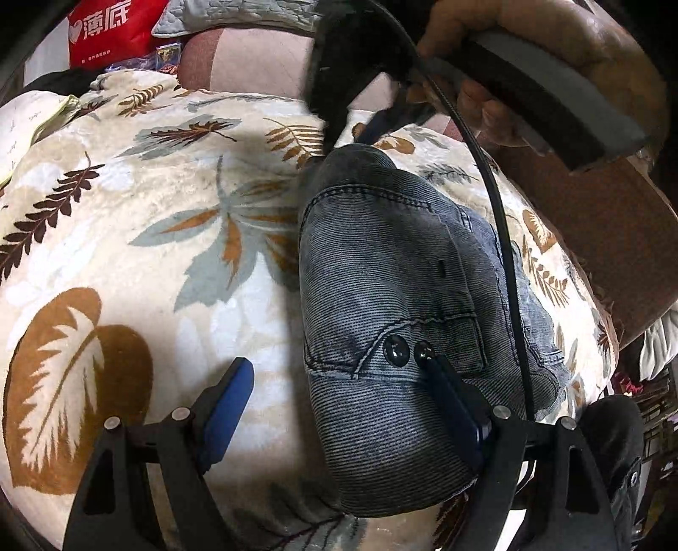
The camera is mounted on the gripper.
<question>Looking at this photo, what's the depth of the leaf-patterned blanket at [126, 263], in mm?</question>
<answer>126 mm.</answer>
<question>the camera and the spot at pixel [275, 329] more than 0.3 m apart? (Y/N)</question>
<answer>N.</answer>
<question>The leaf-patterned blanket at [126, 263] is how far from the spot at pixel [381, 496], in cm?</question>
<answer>18.7 cm.</answer>
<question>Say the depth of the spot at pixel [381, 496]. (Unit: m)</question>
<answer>0.074 m.</answer>
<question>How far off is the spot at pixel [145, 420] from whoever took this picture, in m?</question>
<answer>0.086 m.</answer>
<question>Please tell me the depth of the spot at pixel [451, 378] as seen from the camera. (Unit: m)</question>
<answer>0.088 m.</answer>
